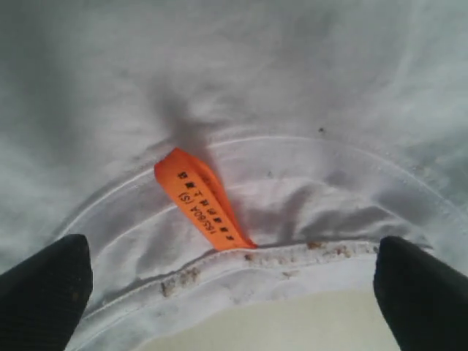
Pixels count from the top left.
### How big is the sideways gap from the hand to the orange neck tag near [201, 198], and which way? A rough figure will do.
1 centimetre to the left

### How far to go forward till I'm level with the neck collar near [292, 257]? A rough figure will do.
about 2 centimetres

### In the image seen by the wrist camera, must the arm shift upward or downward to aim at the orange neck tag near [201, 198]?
up

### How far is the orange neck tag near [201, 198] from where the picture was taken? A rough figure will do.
about 13 centimetres

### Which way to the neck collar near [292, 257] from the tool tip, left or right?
right

